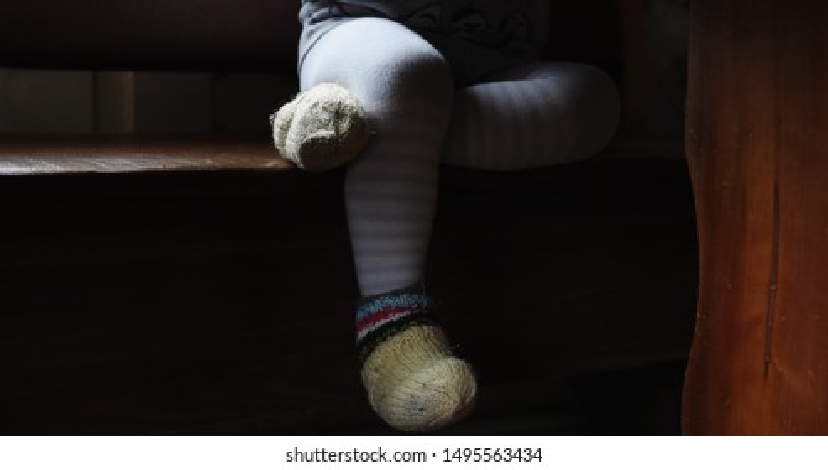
Question: Do you know how wide the knitted wool sock at (410, 363) is (mm)? No need to be exact.
Answer: 64

Question: Camera-to-knitted wool sock at (410, 363) range (mm)? No need to be exact.
Answer: 1153

